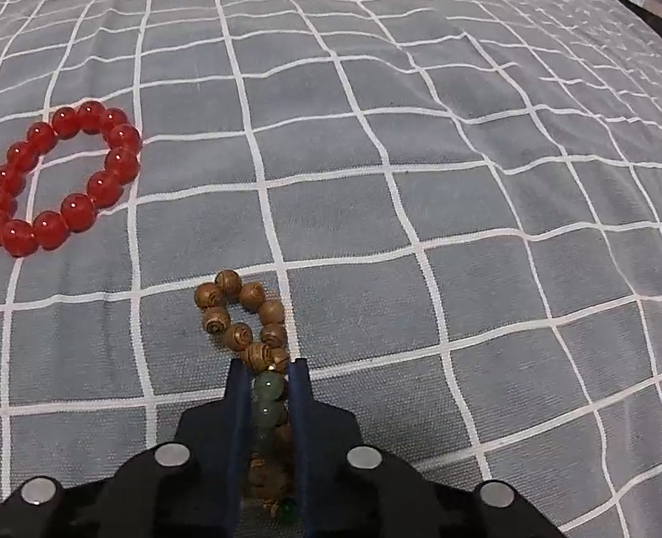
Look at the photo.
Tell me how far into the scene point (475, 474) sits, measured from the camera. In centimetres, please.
11.7 centimetres
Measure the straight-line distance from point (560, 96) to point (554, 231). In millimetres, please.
103 millimetres
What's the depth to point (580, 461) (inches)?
4.7 inches
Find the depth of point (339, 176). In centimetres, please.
16.4 centimetres
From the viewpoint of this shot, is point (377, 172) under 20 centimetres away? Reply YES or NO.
YES
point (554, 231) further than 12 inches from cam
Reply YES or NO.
NO
